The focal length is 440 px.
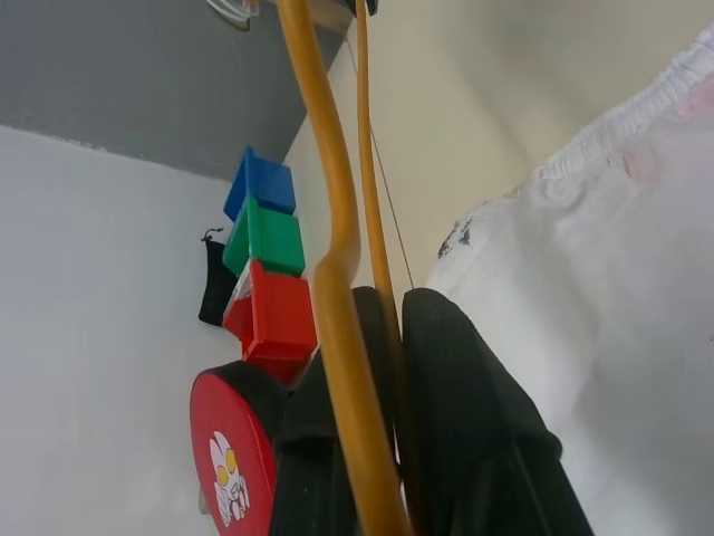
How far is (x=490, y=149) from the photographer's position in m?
0.31

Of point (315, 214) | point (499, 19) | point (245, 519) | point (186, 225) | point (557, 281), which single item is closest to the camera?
point (557, 281)

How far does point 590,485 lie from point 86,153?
929 mm

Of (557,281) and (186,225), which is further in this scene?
(186,225)

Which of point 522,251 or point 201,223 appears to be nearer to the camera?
point 522,251

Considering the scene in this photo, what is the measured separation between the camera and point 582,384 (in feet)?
0.65

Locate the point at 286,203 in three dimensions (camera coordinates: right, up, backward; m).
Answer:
(-0.107, 0.101, -0.667)

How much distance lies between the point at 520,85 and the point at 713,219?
0.16m

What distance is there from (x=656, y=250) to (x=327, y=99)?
0.17 metres

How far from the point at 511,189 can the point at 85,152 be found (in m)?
0.83

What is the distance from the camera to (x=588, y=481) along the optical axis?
189mm

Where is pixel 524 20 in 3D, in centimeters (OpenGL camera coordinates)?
(11.3, 16.9, -29.4)

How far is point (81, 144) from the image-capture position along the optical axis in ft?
2.69

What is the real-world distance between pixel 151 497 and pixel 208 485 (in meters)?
0.12

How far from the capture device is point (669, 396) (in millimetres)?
168

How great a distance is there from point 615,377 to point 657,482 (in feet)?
0.14

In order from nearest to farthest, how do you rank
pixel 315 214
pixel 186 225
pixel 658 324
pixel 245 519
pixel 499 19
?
pixel 658 324, pixel 499 19, pixel 245 519, pixel 315 214, pixel 186 225

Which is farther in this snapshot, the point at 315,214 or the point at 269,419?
the point at 315,214

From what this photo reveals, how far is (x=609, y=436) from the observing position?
0.18 metres

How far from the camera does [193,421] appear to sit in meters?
0.50

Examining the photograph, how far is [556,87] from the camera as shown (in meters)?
0.26

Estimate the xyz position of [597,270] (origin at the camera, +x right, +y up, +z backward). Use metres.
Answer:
(0.111, 0.000, -0.202)

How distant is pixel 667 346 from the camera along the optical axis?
171 mm
